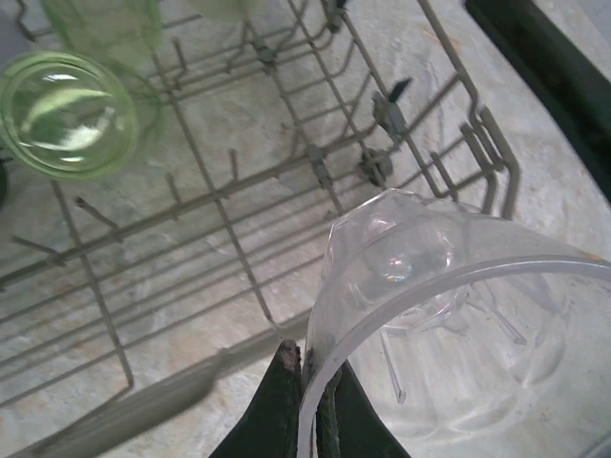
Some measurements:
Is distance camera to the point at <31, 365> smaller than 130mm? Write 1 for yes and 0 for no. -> 0
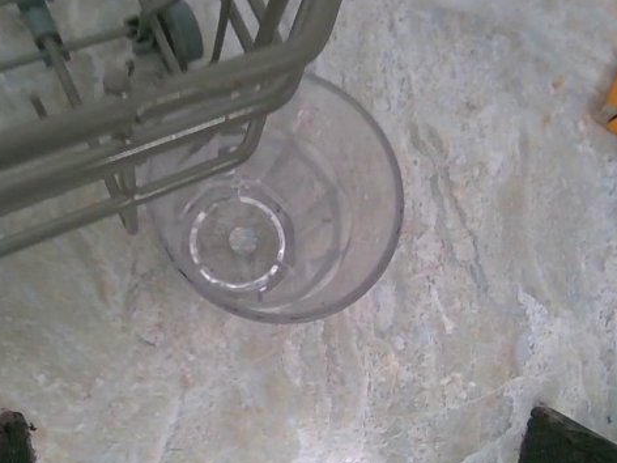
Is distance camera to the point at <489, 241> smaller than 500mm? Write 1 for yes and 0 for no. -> 1
